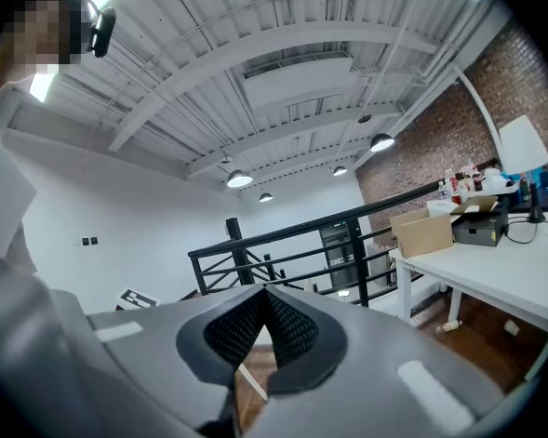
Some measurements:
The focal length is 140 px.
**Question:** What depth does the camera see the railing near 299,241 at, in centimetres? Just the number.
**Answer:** 582.4

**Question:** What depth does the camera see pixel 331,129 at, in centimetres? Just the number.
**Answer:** 326.2

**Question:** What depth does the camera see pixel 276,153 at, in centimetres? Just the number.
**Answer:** 400.9

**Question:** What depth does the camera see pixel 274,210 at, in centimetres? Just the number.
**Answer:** 582.1

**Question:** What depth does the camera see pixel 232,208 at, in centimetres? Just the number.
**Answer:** 523.6

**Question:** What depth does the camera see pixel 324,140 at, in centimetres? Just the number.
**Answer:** 383.2

